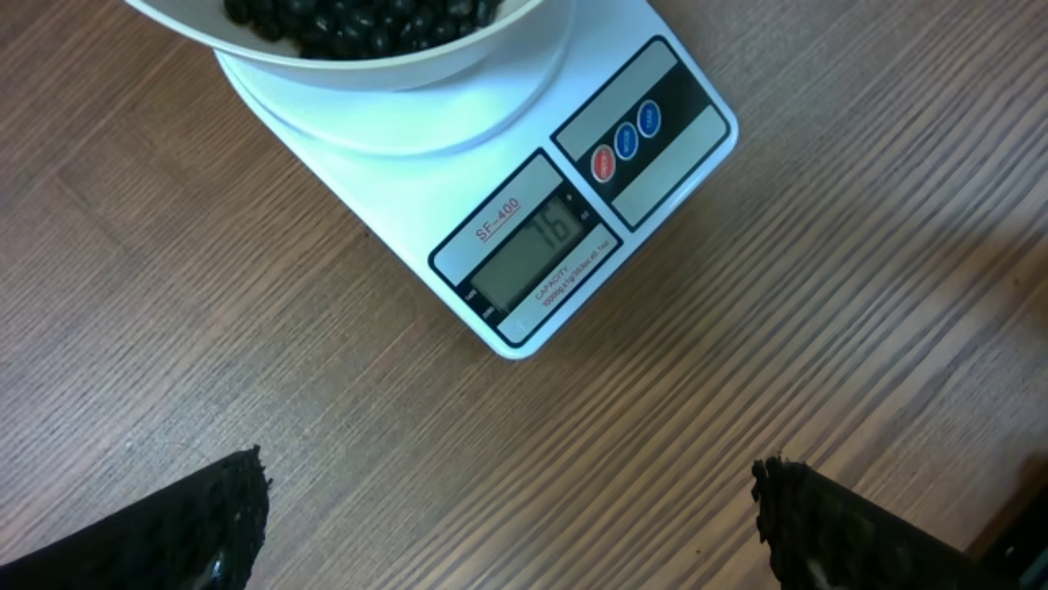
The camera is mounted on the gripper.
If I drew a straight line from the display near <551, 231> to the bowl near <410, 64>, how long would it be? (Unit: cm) 10.4
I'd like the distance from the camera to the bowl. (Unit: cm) 13.8
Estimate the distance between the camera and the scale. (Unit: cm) 22.1
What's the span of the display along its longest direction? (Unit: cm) 5.1
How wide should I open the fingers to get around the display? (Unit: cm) 1.9
